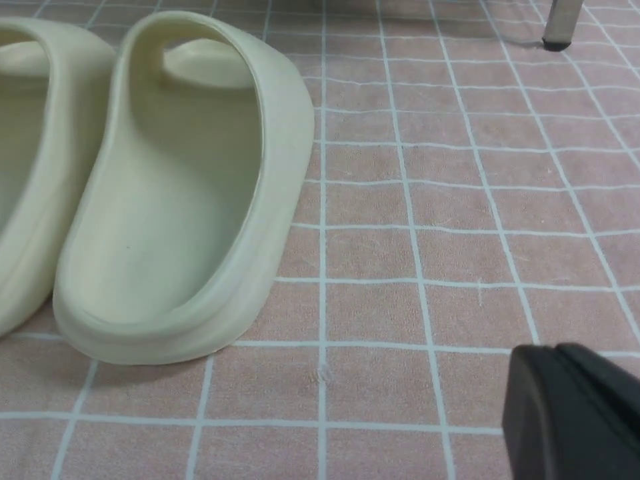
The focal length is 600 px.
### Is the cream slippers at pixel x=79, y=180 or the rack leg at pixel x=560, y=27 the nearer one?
the cream slippers

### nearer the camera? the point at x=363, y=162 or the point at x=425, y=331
the point at x=425, y=331

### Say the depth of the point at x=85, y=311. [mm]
247mm

